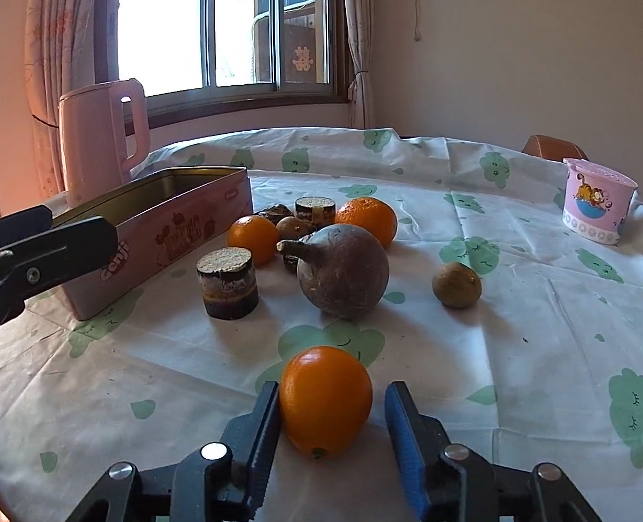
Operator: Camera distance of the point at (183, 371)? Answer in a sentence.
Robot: Measured from the camera, the point at (183, 371) is 5.4 inches away.
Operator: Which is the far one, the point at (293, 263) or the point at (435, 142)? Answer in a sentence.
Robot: Ranking the point at (293, 263) and the point at (435, 142) by depth, the farther comes out as the point at (435, 142).
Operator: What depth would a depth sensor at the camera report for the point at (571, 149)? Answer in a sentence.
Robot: From the look of it, the point at (571, 149) is 40.7 inches from the camera.
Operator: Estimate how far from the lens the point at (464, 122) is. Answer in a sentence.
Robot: The point at (464, 122) lies at roughly 83.1 inches from the camera.
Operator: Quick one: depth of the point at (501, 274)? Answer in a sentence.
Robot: The point at (501, 274) lies at roughly 8.0 inches from the camera.
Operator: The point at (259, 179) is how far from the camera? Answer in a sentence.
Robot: The photo places the point at (259, 179) at a depth of 17.2 inches.
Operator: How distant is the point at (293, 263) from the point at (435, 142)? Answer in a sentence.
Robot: The straight-line distance between the point at (435, 142) and the point at (293, 263) is 13.5 inches.
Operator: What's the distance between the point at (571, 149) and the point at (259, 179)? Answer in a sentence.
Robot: The distance from the point at (571, 149) to the point at (259, 179) is 54.0 inches.
